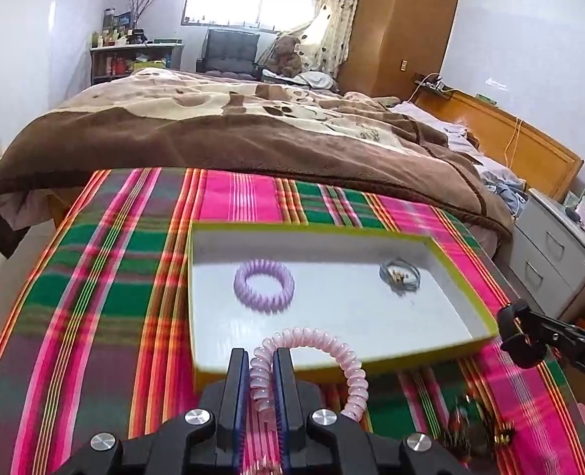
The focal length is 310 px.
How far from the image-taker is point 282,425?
0.238 feet

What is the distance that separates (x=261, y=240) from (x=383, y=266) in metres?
0.136

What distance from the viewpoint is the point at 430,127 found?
140.1cm

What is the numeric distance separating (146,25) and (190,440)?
123.60 inches

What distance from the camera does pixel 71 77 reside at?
5.290 feet

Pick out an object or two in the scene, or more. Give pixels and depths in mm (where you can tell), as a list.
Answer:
- grey cord (399, 274)
- pink coil (305, 357): 213 mm
- tray (458, 285): 308 mm
- plaid cloth (76, 307): 193 mm
- purple coil (265, 286): 264 mm

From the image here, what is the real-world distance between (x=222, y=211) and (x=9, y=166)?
644mm

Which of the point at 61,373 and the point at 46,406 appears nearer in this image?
the point at 46,406

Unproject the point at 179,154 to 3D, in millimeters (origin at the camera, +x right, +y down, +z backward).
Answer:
(-257, -198, -663)

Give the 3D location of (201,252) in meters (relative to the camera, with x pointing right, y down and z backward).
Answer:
(-0.083, 0.013, -0.274)

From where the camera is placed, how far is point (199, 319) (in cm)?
21.8

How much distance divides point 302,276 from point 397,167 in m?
0.722

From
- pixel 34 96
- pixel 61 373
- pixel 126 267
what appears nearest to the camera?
pixel 61 373

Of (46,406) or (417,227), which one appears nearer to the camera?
(46,406)

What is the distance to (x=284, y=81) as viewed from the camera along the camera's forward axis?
2.346m

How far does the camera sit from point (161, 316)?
0.211m

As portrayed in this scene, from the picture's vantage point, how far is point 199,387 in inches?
6.46

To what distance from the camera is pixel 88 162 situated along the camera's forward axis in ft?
1.905
